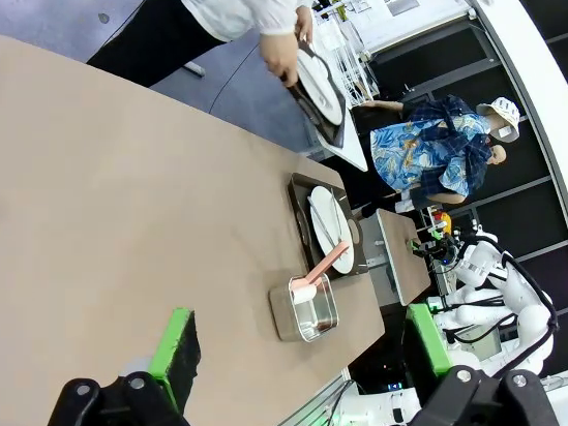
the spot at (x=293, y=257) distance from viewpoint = 82.7 cm.
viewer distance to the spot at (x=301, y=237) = 89.5 cm.
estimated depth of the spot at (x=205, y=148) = 67.6 cm.
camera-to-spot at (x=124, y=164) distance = 49.2 cm.
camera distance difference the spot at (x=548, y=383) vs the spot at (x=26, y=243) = 295.5 cm.
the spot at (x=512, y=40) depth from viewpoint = 370.7 cm.
